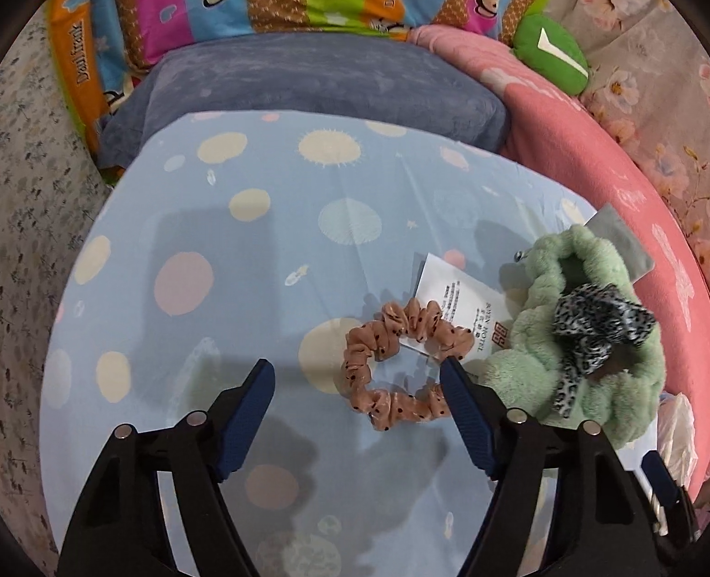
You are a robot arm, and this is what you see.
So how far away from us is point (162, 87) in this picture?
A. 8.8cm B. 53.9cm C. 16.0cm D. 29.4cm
D
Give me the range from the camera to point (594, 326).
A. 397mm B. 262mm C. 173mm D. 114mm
D
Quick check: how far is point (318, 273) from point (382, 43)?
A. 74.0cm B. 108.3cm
A
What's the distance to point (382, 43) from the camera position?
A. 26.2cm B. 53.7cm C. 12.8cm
B
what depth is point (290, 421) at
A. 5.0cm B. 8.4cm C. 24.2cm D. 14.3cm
D
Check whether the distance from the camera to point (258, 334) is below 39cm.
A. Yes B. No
A
